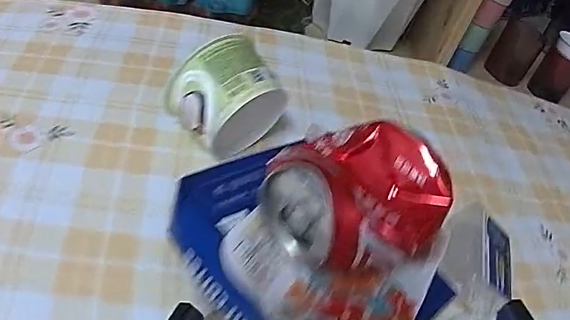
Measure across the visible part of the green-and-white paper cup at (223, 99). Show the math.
Physical size ≈ 7.1 cm
Edges: (192, 131), (263, 60)
Apparent size = √((263 - 192)² + (131 - 60)²) = 100 px
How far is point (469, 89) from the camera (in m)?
0.572
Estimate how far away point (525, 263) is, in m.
0.387
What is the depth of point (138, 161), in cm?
31.9
